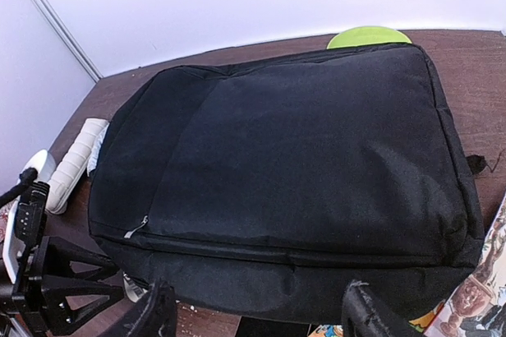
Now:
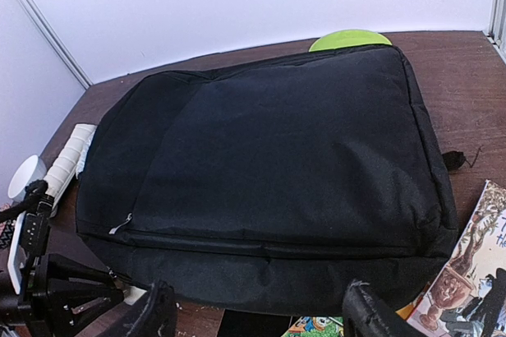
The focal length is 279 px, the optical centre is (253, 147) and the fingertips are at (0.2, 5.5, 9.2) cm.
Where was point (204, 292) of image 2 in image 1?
[225, 299]
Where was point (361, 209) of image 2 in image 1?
[389, 216]
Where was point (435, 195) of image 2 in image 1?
[462, 203]
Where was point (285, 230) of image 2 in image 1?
[311, 238]
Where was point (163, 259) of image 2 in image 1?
[182, 265]
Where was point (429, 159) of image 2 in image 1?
[455, 165]
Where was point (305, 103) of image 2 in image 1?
[330, 104]
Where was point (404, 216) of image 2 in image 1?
[431, 224]
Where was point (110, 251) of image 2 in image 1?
[125, 254]
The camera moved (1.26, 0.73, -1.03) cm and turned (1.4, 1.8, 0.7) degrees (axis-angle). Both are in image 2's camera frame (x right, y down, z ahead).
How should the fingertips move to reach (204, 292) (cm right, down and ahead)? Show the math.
Same point in image 1: (225, 299)
Lens distortion: too large to triangulate
Depth ≈ 19.8 cm
Right of the camera ≈ -3.8 cm
Down from the camera ≈ 11.5 cm
Offset = (right, down, depth) − fingertips = (-3.8, 11.5, 19.8) − (0.2, 5.5, 9.2) = (-4.0, 6.0, 10.6) cm
Between the fingers? no
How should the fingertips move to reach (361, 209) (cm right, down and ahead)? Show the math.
Same point in image 1: (389, 216)
Lens distortion: too large to triangulate
Depth ≈ 18.7 cm
Right of the camera ≈ 7.8 cm
Down from the camera ≈ 4.5 cm
Offset = (right, down, depth) − fingertips = (7.8, 4.5, 18.7) − (0.2, 5.5, 9.2) = (7.6, -1.0, 9.5) cm
Between the fingers? no
